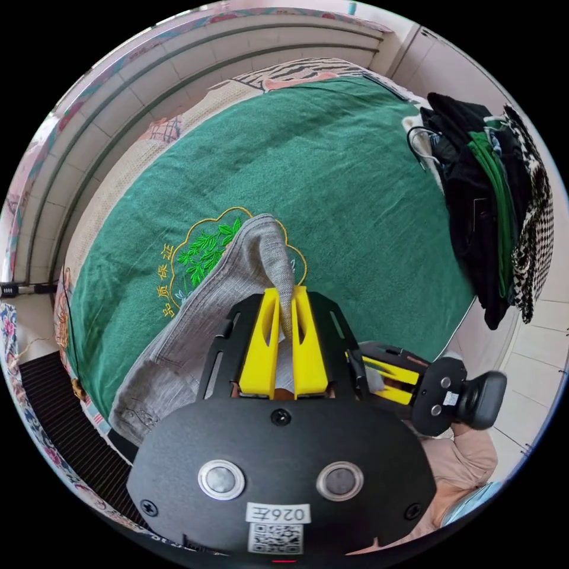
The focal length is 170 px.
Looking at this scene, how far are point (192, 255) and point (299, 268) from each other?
8.73 inches

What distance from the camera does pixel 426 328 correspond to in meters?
0.318

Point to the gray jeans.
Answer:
(202,331)

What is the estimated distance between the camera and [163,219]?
30.1 cm

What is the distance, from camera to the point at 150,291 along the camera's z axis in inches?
12.56

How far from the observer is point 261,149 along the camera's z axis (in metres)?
0.298

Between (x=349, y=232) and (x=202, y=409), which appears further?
(x=349, y=232)

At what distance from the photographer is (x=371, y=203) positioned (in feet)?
1.004

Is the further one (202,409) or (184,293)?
(184,293)

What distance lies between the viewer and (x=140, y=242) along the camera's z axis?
30.3cm

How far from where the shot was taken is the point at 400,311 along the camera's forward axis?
0.318 meters

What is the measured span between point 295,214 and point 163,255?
0.304 metres

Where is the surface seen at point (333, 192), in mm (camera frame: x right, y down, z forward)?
(98, -200, 304)

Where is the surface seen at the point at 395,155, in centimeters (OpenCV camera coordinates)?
(29.0, -35.6, 29.9)

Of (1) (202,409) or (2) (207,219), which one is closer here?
(1) (202,409)

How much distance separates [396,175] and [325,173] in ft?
0.632

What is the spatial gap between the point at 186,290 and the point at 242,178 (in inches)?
10.44

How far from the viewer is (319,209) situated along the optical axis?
0.306 m
